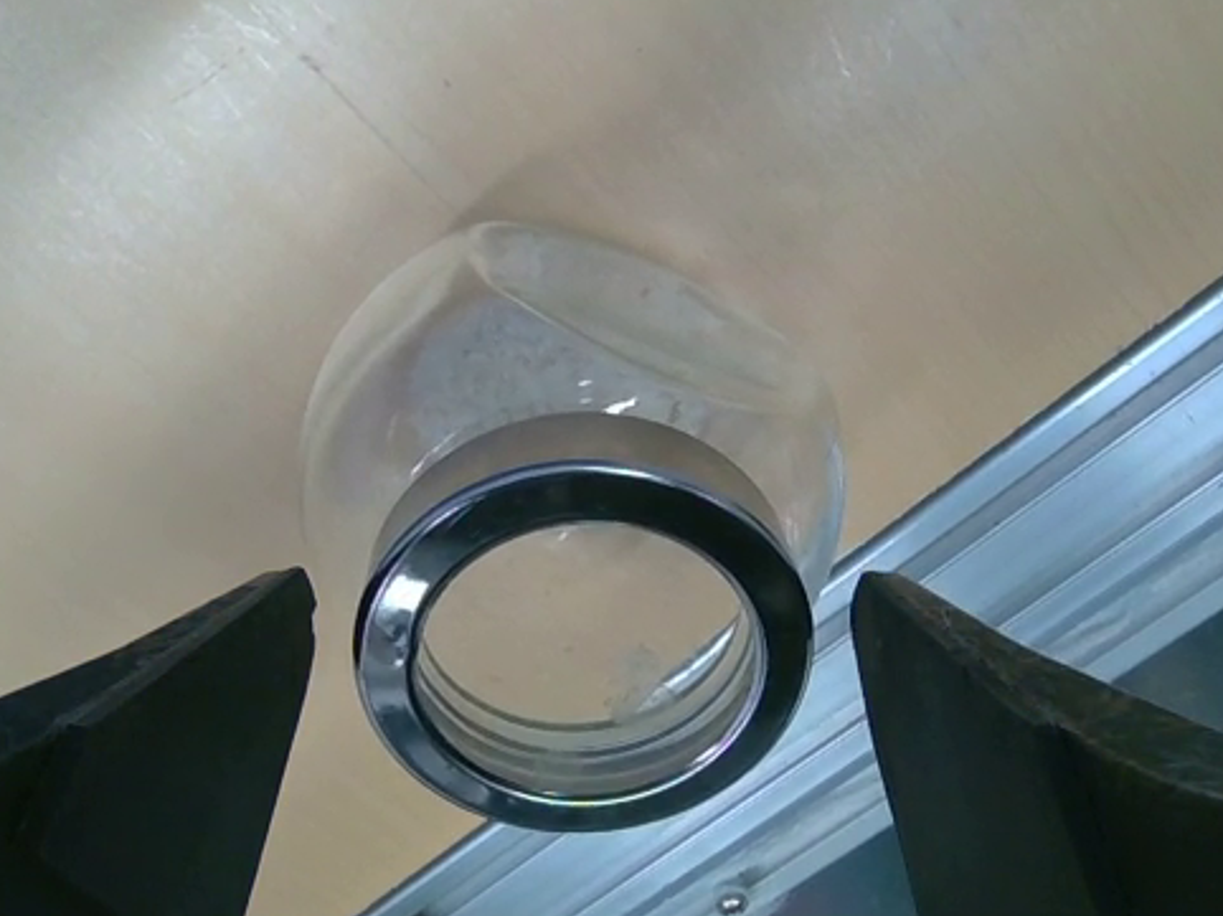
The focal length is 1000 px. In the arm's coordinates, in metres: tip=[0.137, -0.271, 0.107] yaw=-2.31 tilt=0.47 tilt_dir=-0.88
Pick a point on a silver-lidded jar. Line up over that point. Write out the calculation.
Silver-lidded jar: at (577, 480)
Going straight down, the gripper lands at: (566, 382)
Offset right in the image: about -0.001 m
Offset up in the image: about 0.022 m, ignoring height (the point only appears below the landing spot because of the viewpoint)
Image right, in the arm's axes = (cos(yaw), sin(yaw)) = (cos(-2.31), sin(-2.31)) = (-0.674, -0.739)
Image up, in the arm's axes = (-sin(yaw), cos(yaw)) = (0.739, -0.674)
Move = offset right * image right + offset up * image up = -0.001 * (-0.674, -0.739) + 0.022 * (0.739, -0.674) = (0.017, -0.014) m
Target = tip + move = (0.137, -0.271) + (0.017, -0.014) = (0.154, -0.285) m
Distance to move = sqrt(0.017^2 + (-0.014)^2) = 0.022 m
Already lined up (within 0.02 m)? 0.022 >= 0.02, so no
